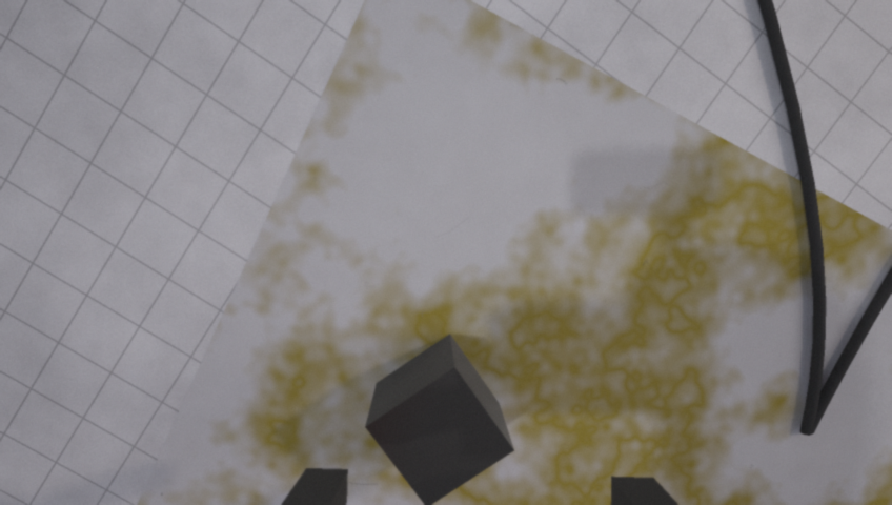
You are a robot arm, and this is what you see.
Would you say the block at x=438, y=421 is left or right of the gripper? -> left
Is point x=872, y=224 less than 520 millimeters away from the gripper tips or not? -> yes
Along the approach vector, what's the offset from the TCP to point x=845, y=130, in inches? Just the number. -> 2.6
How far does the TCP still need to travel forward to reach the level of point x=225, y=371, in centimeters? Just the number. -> 7.0
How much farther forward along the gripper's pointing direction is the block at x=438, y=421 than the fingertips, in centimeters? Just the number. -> 3.5
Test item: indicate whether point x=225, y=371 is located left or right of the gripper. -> left
